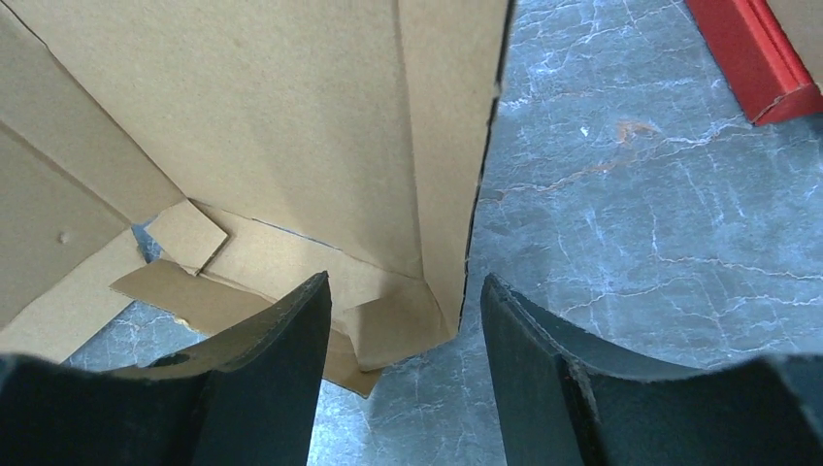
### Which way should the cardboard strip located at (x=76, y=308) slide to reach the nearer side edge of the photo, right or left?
left

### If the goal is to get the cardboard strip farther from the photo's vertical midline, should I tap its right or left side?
right

